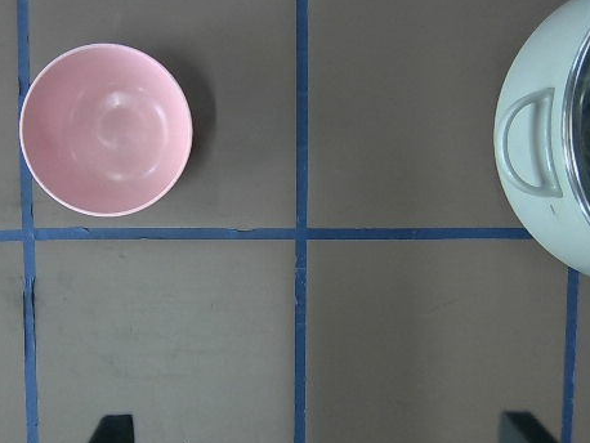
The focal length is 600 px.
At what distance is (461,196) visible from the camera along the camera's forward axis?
52.5 centimetres

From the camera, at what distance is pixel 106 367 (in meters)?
0.525

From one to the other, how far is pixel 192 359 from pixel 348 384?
140 millimetres

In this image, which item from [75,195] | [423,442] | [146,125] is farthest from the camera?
[423,442]

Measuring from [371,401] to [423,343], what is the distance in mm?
69

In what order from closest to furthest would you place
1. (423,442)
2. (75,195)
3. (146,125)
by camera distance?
(75,195), (146,125), (423,442)

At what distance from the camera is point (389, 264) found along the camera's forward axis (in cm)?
52.7

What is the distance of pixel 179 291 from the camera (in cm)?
52.2

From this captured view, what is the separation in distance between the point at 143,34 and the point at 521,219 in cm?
35.2

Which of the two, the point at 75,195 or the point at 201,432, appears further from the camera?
the point at 201,432

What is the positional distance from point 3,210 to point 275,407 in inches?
11.65

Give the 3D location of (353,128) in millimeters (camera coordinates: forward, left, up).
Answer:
(516, -50, 81)

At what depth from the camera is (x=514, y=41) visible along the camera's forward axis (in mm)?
516

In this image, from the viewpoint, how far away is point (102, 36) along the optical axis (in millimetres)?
502

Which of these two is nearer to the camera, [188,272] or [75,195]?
[75,195]

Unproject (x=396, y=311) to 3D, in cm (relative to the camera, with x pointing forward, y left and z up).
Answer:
(53.1, -8.9, -7.9)

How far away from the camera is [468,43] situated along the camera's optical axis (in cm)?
51.5

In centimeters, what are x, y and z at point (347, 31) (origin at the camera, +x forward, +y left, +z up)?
(50.9, -4.5, 16.3)

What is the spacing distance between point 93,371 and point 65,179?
175 mm

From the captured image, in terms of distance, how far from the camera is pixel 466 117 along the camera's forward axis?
0.520 metres

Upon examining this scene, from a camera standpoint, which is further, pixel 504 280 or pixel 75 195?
pixel 504 280

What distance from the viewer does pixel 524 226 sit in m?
0.493

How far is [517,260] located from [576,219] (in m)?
0.129
